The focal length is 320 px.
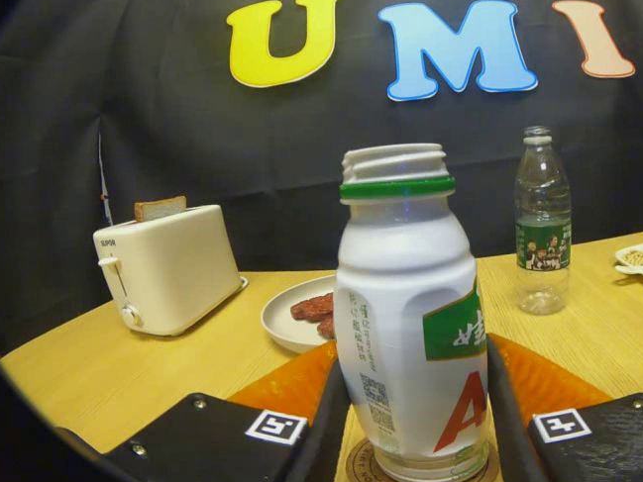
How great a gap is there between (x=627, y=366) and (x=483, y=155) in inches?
22.75

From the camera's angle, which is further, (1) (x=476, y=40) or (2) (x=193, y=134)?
(2) (x=193, y=134)

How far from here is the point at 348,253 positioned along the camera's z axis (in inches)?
4.06

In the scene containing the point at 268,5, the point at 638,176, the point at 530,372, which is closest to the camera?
the point at 530,372

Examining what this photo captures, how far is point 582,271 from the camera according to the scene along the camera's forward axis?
331 mm

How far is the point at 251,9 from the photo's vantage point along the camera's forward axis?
0.642m

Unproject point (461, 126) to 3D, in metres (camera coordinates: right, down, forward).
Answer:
(0.284, -0.281, 0.600)

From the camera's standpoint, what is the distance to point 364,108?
641 mm

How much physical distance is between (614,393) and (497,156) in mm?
604

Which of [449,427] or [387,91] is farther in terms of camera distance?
[387,91]

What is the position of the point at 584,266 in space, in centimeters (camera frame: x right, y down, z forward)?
(35.5, 5.2, 34.2)

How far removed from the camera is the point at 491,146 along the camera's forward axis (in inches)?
23.23

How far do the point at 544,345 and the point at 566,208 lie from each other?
5.99 inches

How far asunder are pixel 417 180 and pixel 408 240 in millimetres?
20

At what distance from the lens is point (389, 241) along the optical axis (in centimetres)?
9.3

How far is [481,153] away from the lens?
600 millimetres

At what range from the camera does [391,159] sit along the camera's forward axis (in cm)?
9.2

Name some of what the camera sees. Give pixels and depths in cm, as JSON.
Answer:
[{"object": "bottle", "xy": [410, 316], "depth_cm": 9.0}, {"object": "plate", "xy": [282, 318], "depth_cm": 32.7}, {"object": "orange mat", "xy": [545, 387], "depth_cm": 7.7}]
